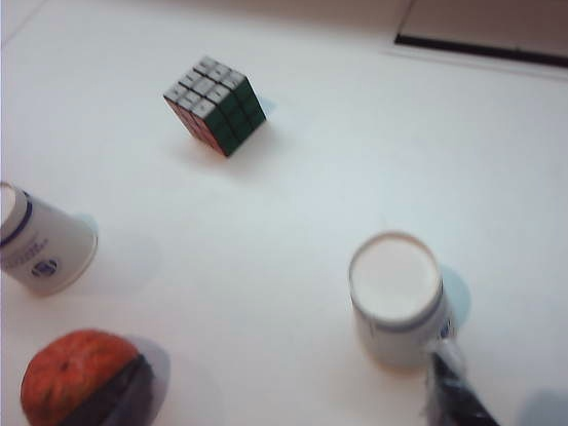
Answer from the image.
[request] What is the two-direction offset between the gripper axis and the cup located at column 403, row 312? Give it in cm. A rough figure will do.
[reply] right by 5, then down by 12
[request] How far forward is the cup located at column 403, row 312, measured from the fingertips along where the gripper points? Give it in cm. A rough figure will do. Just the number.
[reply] 13
